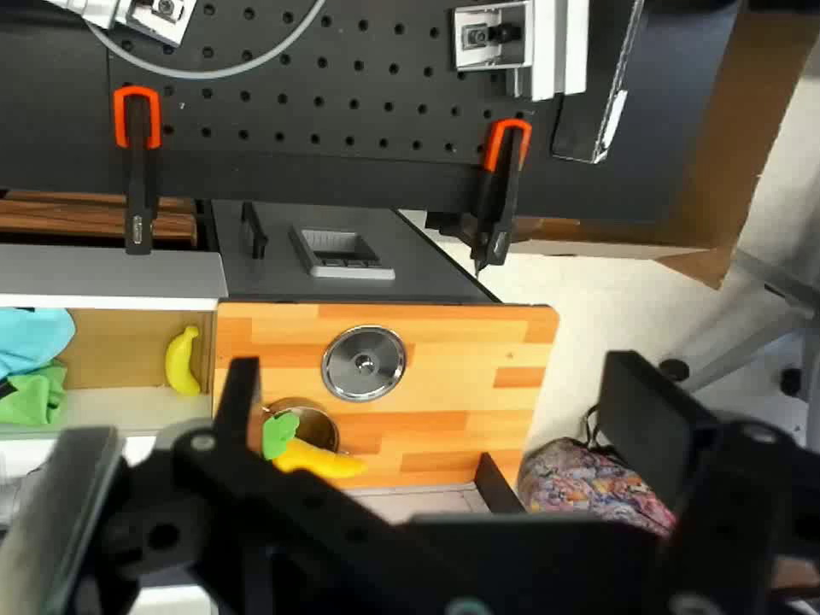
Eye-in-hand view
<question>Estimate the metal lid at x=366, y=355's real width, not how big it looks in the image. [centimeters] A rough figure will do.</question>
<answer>Approximately 10 centimeters.</answer>
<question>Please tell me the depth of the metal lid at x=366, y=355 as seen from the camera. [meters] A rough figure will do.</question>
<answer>Around 0.71 meters.</answer>
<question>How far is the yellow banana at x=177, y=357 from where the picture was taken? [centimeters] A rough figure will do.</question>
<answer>About 77 centimeters.</answer>
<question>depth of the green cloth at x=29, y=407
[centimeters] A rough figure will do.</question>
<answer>Estimated at 70 centimeters.</answer>
